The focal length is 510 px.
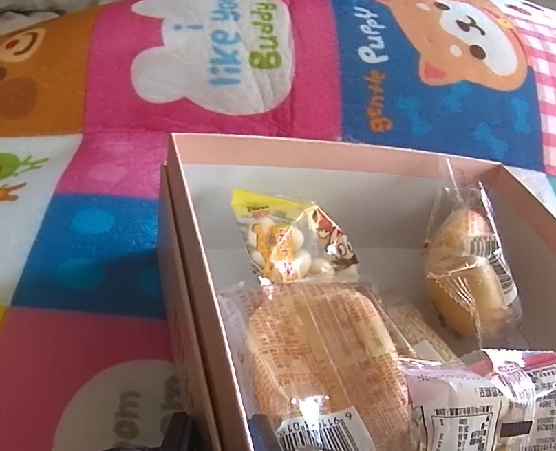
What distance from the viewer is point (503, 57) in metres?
0.442

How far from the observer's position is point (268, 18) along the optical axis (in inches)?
16.17

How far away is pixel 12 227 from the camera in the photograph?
256mm

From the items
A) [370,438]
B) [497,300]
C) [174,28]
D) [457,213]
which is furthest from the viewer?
[174,28]

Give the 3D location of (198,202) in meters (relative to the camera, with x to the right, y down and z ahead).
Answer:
(-0.036, -0.011, 0.238)

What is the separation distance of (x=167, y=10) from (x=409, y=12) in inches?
8.53

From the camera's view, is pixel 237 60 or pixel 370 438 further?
pixel 237 60

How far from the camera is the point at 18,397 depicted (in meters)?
0.170

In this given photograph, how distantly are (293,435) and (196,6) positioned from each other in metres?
0.372

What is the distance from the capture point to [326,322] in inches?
7.27

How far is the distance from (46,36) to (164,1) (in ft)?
0.351

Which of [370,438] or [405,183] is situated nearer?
[370,438]

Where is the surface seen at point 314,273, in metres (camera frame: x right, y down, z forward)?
(0.016, 0.021, 0.229)

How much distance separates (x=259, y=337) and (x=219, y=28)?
11.88 inches

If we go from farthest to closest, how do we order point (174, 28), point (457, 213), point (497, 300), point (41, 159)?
1. point (174, 28)
2. point (41, 159)
3. point (457, 213)
4. point (497, 300)

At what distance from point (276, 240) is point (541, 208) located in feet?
0.490

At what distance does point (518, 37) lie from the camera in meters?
0.459

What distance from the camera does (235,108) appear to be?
1.281 ft

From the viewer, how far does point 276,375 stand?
0.167 meters

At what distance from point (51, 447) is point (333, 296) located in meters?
0.118

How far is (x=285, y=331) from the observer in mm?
181

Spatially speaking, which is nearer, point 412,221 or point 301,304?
point 301,304

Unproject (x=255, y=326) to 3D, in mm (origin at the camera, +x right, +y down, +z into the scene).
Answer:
(-8, 36, 182)
